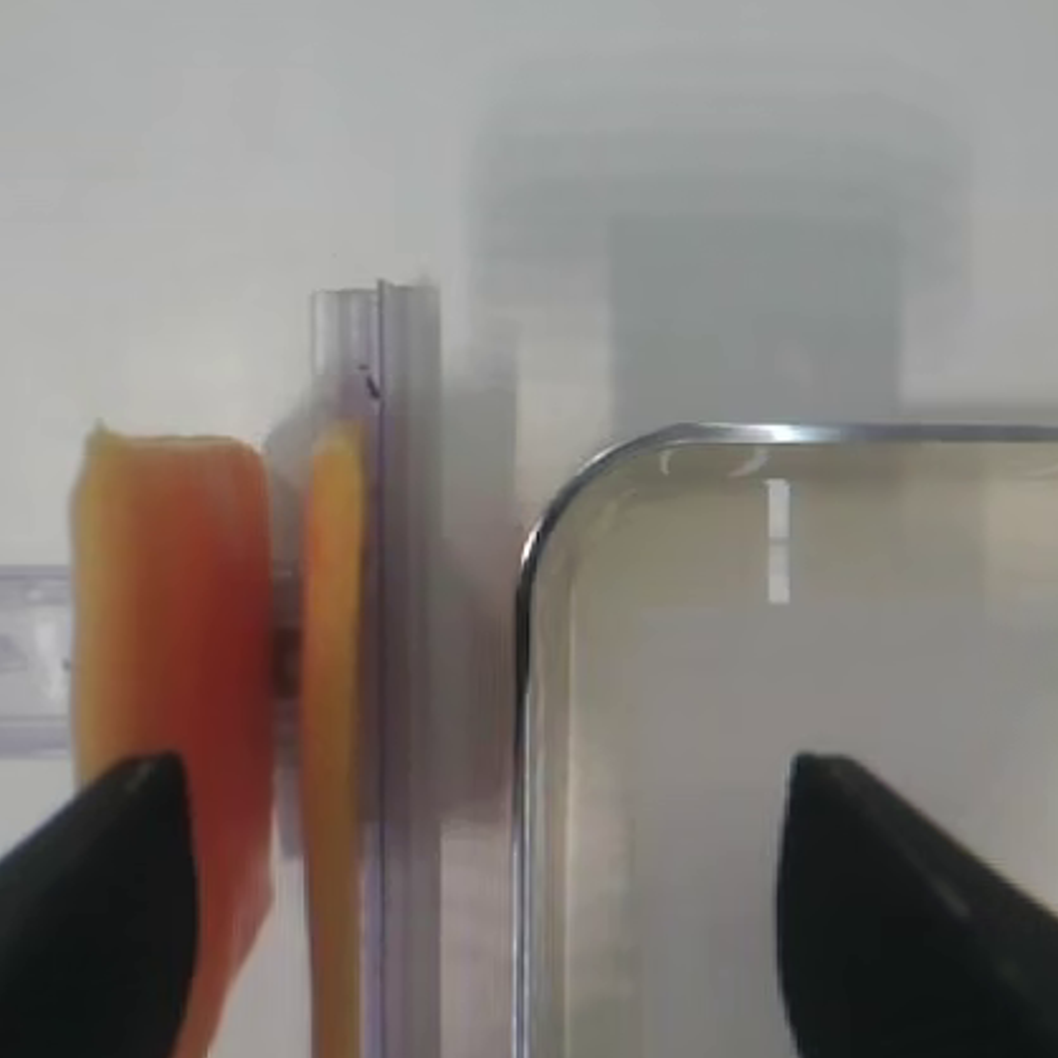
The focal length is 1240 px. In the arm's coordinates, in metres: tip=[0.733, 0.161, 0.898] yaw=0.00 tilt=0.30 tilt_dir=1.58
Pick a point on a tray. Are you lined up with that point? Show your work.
Tray: pixel (540, 727)
Where the gripper would land: (481, 627)
Gap right in the image ≈ 0.011 m
Gap up in the image ≈ -0.018 m
Image right, in the arm's axes = (cos(yaw), sin(yaw)) = (cos(0.00), sin(0.00)) = (1.000, 0.000)
Image up, in the arm's axes = (-sin(yaw), cos(yaw)) = (0.000, 1.000)
Move = gap right × image right + gap up × image up = 0.011 × (1.000, 0.000) + (-0.018) × (0.000, 1.000) = (0.011, -0.018) m
Target = tip + move = (0.733, 0.161) + (0.011, -0.018) = (0.744, 0.143) m
Distance to move = √(0.011² + (-0.018)²) = 0.021 m
Lined up (within 0.02 m)? 0.021 ≥ 0.02, so no
